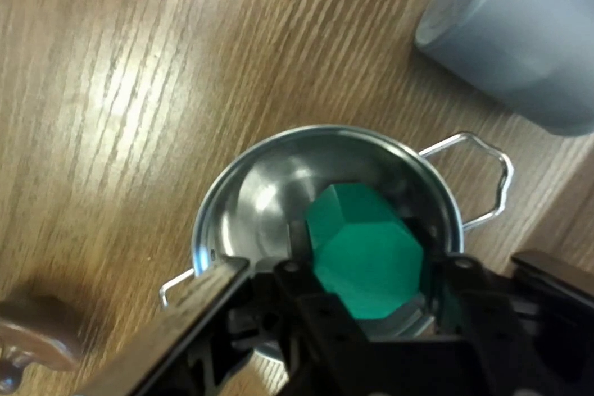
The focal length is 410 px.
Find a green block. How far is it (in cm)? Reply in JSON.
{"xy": [367, 249], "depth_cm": 13.8}
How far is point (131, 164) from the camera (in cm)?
17.1
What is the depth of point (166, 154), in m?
0.170
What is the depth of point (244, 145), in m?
0.168
